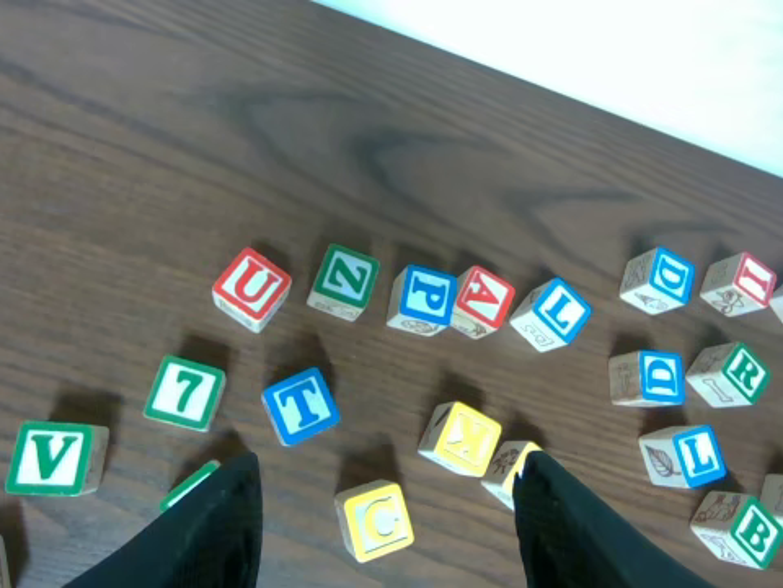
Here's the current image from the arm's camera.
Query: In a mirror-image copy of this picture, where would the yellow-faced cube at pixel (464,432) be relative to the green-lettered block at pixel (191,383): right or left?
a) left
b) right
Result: a) left
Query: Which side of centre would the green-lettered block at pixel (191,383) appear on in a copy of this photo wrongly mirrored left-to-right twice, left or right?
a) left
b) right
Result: a) left
